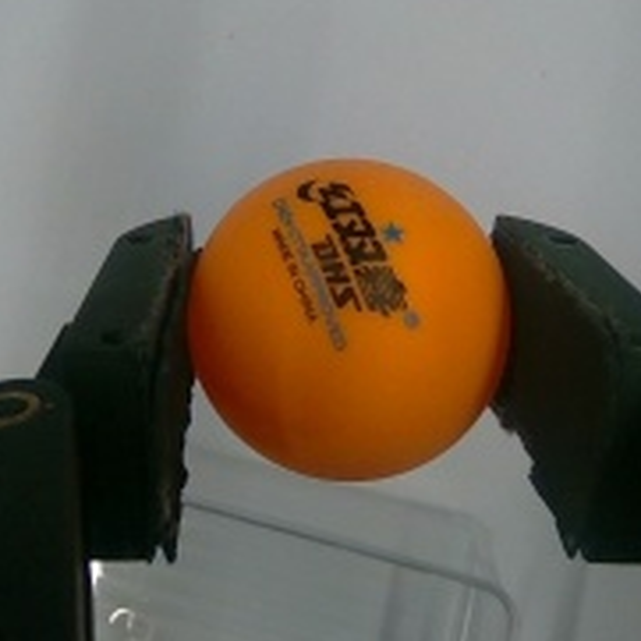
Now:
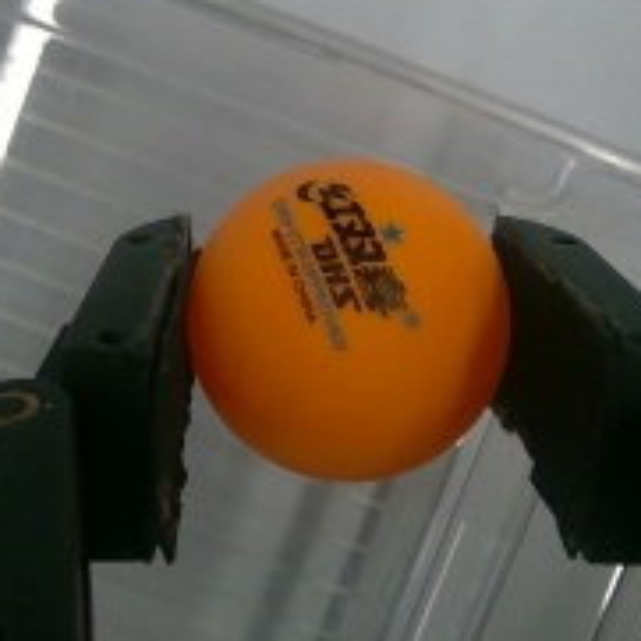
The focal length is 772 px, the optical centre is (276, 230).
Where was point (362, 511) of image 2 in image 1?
out of view
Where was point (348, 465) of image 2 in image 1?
on the gripper
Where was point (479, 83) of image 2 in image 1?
hidden
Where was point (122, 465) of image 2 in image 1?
on the gripper
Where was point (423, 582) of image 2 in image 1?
out of view
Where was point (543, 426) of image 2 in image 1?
on the gripper
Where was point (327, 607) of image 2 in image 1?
out of view
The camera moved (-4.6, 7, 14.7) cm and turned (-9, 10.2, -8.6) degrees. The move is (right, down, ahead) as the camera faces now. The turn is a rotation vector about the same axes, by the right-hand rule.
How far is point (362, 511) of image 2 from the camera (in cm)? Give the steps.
In image 1: out of view, so can't triangulate
Estimated depth ≈ 17.3 cm
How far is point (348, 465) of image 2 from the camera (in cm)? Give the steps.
In image 1: it moves with the camera, so can't triangulate
Estimated depth ≈ 7.4 cm
